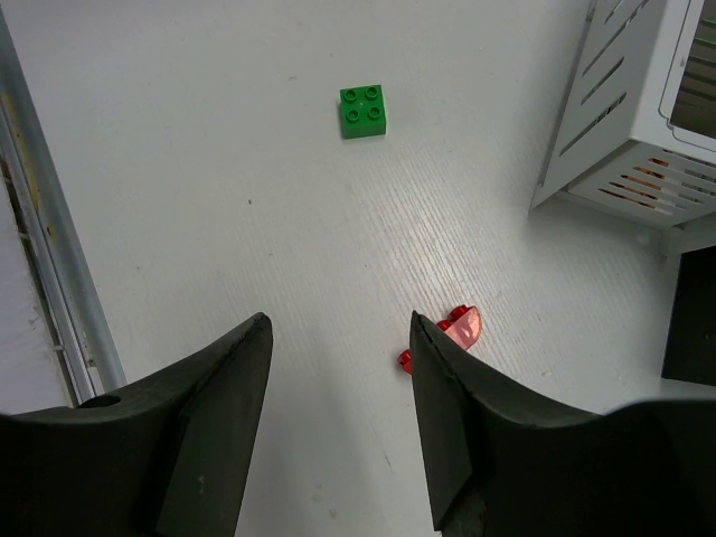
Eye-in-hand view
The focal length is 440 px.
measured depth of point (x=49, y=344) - 0.33 m
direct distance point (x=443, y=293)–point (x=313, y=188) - 0.13 m
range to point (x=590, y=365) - 0.31 m
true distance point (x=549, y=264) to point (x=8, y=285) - 0.41 m
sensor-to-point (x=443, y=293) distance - 0.32 m
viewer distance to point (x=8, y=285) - 0.33 m
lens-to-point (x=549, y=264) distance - 0.32 m
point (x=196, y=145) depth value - 0.35 m
